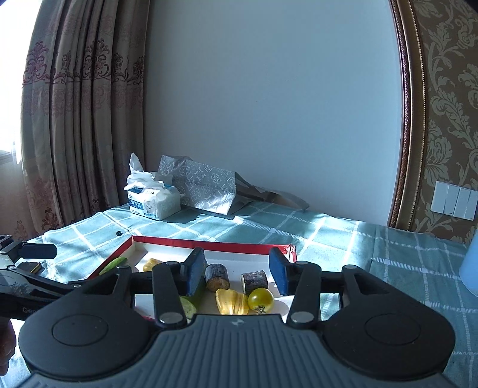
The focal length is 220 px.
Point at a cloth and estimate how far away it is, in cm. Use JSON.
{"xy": [422, 264], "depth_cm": 33.5}
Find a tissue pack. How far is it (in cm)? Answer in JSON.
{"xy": [158, 202], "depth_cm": 55.2}
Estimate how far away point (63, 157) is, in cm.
78.5
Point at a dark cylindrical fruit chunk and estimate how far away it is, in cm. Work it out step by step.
Pixel: (216, 272)
Edges: (205, 279), (227, 274)
Span in pixels = √((227 - 205)² + (279 - 274)²) = 23 px
True span ≈ 3.3 cm
Distance = focal length · true span / span in pixels = 220 · 3.3 / 23 = 31.6 cm
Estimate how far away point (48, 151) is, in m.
0.709
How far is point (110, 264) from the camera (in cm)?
31.7
